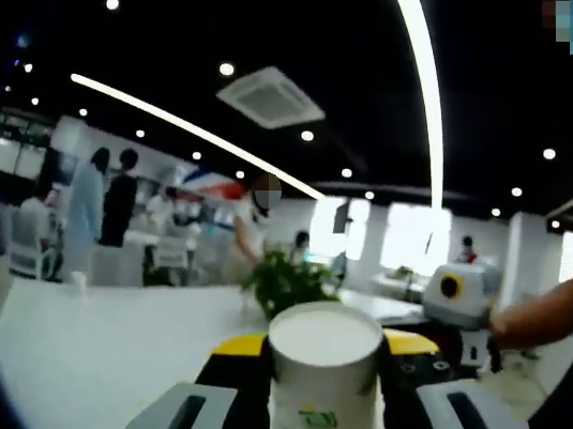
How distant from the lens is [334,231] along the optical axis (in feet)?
7.843

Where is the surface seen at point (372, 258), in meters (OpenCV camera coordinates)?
(2.097, 1.066, 5.274)

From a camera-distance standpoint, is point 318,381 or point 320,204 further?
point 320,204

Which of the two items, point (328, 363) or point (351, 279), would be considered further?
point (351, 279)

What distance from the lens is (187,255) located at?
9.448ft

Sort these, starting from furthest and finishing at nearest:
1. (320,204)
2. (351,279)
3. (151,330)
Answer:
(320,204), (351,279), (151,330)

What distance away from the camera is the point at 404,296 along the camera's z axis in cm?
285.3

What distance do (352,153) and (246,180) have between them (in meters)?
3.706

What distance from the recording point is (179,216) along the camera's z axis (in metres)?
4.757

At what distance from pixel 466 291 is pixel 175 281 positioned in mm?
3329

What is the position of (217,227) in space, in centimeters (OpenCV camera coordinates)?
(-160.2, 27.3, 517.3)

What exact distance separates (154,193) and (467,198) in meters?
6.855

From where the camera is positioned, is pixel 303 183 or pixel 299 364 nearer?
pixel 299 364

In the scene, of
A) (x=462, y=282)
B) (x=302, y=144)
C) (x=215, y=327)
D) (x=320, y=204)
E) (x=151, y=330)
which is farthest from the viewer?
(x=320, y=204)

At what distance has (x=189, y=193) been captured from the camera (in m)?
5.030

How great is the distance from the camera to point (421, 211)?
4810 millimetres

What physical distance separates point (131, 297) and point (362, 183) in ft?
16.284

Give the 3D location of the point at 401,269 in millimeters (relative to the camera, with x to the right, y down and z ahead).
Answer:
(2177, 1024, 3894)

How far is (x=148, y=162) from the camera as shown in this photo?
14.402ft

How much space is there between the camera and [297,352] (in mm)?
82

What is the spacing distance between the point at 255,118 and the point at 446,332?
2.963 metres

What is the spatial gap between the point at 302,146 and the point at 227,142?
1369 mm

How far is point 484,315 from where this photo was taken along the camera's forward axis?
15.8 cm
